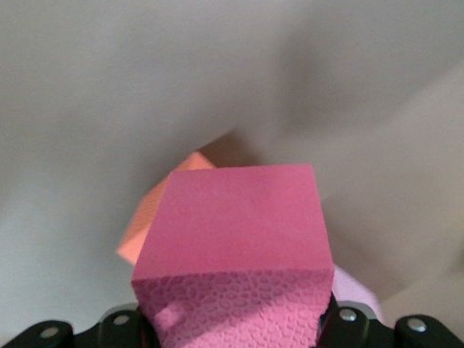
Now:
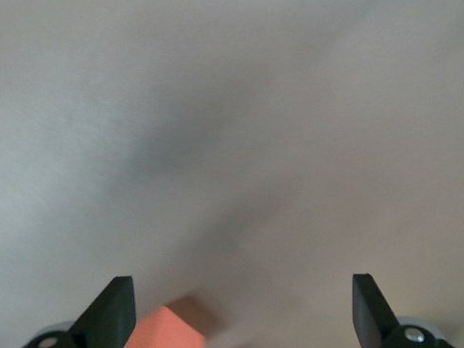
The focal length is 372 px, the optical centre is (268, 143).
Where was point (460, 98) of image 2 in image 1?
out of view
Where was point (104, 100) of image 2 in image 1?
out of view
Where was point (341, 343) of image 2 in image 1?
[441, 212]
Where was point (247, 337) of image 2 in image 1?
hidden
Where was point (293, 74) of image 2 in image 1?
out of view
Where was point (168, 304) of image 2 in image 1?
[200, 148]
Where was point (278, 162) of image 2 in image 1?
out of view
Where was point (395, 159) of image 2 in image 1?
out of view
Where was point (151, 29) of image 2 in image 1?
out of view
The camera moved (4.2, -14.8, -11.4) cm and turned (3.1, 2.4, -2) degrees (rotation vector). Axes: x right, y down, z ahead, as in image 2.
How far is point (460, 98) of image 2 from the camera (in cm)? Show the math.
Match in image 1: out of view, so can't triangulate
Depth ≈ 29.6 cm
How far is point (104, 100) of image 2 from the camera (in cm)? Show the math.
Match in image 1: out of view, so can't triangulate
Depth ≈ 28.7 cm
